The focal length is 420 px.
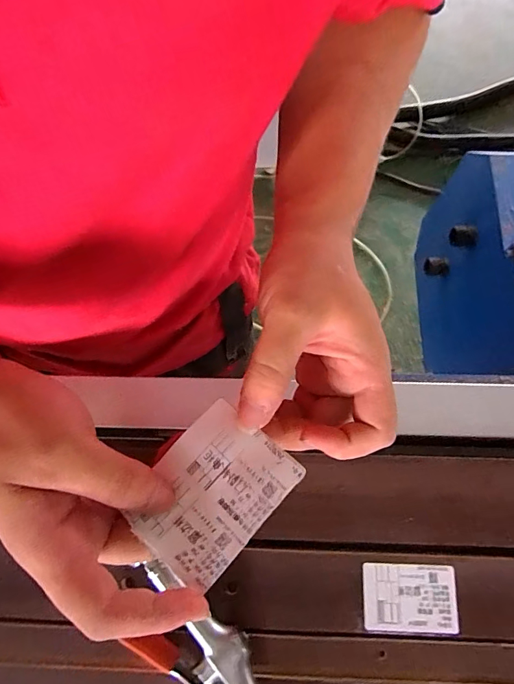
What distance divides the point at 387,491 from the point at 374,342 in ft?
0.438

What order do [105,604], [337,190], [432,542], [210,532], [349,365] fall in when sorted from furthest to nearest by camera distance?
[432,542] → [337,190] → [349,365] → [210,532] → [105,604]

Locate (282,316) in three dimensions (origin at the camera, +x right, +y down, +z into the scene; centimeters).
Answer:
(1.2, -1.2, 20.7)

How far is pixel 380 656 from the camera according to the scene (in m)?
0.260

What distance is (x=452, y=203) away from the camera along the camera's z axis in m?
0.686

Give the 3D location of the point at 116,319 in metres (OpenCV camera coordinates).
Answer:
(-0.106, -0.017, 0.316)

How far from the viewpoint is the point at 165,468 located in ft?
0.684

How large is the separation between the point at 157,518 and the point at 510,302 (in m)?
0.525

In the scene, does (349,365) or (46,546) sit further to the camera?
(349,365)

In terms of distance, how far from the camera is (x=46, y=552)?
0.161m

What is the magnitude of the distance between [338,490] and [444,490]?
7.6 cm

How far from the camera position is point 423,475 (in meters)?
0.296

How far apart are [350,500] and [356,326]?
0.138 meters

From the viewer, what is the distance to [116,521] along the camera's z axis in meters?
0.196

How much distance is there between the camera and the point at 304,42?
204mm

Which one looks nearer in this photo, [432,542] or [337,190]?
[337,190]

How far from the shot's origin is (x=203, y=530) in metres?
0.195

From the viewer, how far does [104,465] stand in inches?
6.81

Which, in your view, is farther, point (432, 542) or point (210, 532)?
point (432, 542)

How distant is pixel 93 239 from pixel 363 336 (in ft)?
0.515

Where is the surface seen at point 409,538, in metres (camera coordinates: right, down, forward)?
(0.103, 0.133, 0.278)

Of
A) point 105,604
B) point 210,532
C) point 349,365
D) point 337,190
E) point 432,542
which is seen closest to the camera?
point 105,604

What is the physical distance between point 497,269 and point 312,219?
1.427 feet
